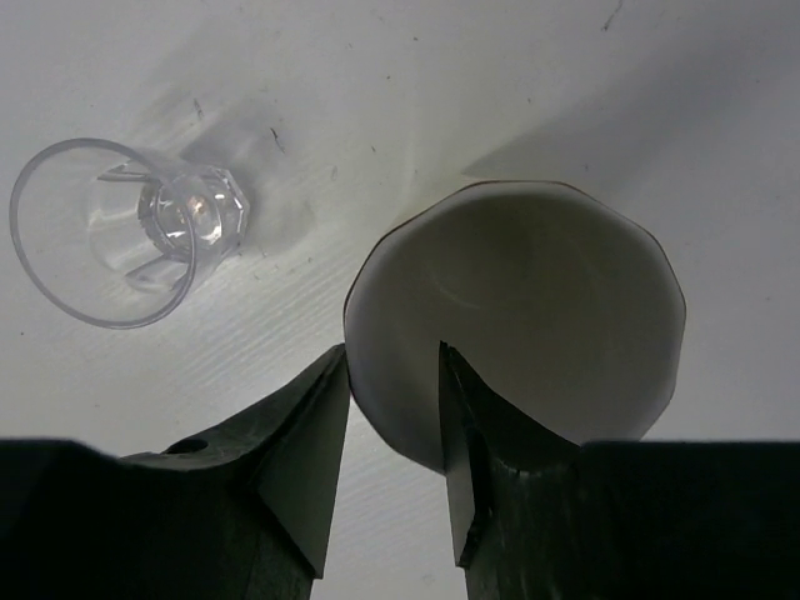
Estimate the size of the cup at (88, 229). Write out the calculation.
Physical size ≈ 10.5 cm
Edge pixels: (10, 209), (219, 262)
Size in the image = sqrt((219 - 10)^2 + (262 - 209)^2) = 216 px
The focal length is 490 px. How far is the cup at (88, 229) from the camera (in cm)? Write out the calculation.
Depth = focal length * physical size / size in the image = 490 * 10.5 / 216 = 23.8 cm
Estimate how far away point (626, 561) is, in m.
0.029
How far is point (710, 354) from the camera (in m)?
0.238
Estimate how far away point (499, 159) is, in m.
0.217
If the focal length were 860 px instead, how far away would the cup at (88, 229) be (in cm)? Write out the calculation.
Depth = focal length * physical size / size in the image = 860 * 10.5 / 216 = 41.8 cm
